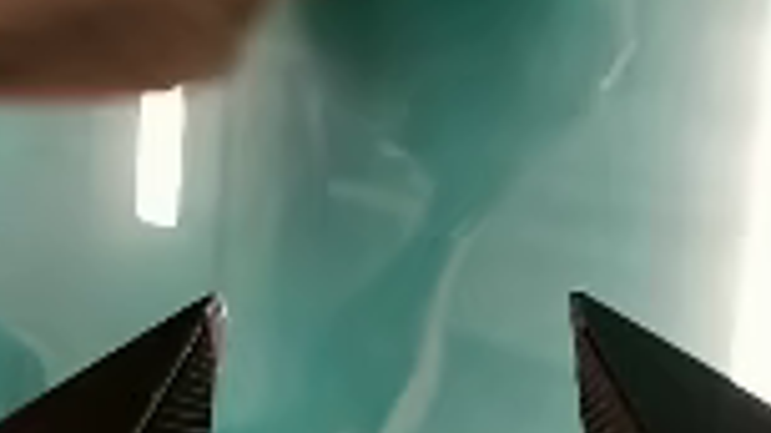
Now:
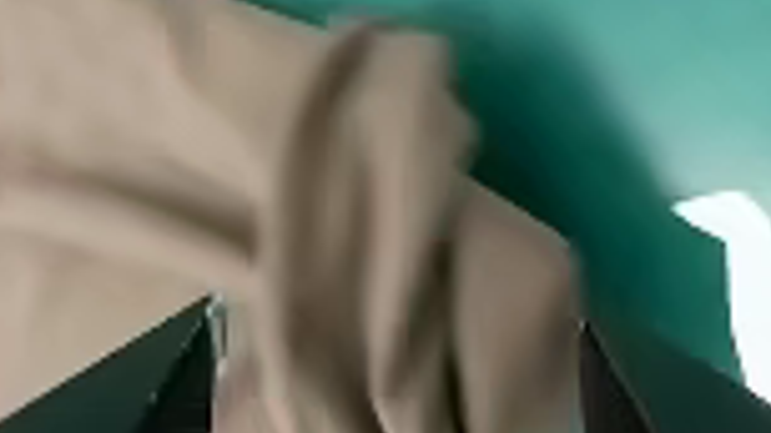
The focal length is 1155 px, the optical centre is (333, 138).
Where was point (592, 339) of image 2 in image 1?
on the gripper
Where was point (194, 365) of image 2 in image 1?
on the gripper
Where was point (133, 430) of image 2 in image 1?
on the gripper
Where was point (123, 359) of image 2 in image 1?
on the gripper
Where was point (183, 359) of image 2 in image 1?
on the gripper
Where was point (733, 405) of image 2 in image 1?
on the gripper
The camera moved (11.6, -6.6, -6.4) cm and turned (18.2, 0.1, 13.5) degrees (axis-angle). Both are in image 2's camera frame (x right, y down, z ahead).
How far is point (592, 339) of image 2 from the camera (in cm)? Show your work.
Same point in image 1: it moves with the camera, so can't triangulate
Estimated depth ≈ 17.7 cm
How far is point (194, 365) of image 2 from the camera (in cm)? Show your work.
Same point in image 1: it moves with the camera, so can't triangulate
Estimated depth ≈ 17.9 cm
